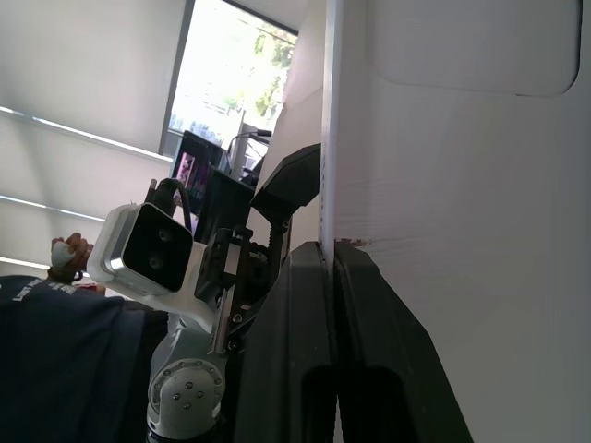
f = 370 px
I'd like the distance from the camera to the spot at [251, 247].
21.1 cm, roughly.
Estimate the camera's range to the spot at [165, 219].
Approximately 19.5 cm.
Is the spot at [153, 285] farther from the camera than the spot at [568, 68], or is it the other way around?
I'd go with the spot at [153, 285].
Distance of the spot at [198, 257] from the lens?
Roughly 20.4 cm.
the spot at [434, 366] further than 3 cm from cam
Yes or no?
Yes
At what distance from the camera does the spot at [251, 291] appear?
Maybe 20.0 cm.
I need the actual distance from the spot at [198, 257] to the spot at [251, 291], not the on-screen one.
I'd say 3.6 cm.
